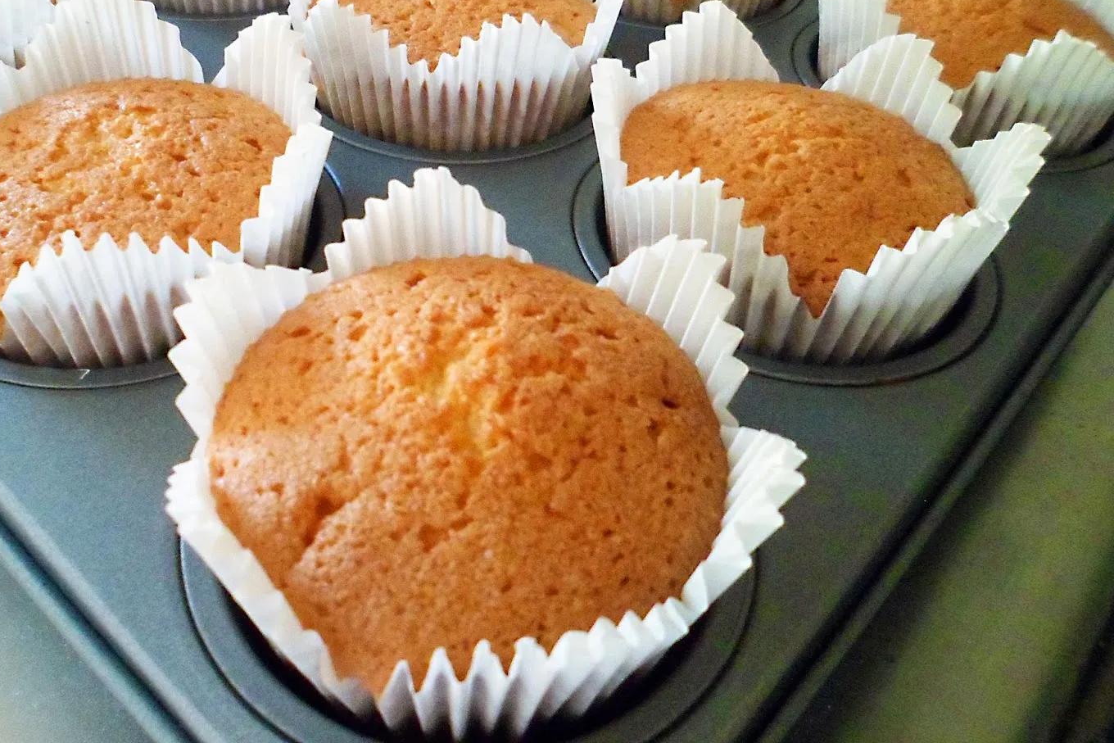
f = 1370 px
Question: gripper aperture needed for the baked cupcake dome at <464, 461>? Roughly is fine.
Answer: I'd put it at 65 mm.

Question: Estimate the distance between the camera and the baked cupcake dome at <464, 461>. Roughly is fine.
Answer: About 174 mm from the camera.

